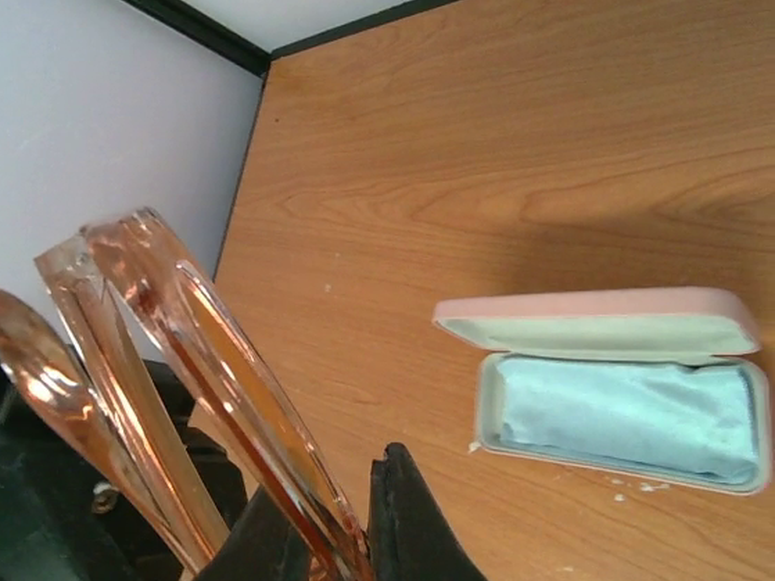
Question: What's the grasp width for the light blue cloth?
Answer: Approximately 6.0 cm.

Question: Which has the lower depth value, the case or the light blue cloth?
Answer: The case.

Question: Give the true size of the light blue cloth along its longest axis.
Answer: Approximately 14.1 cm.

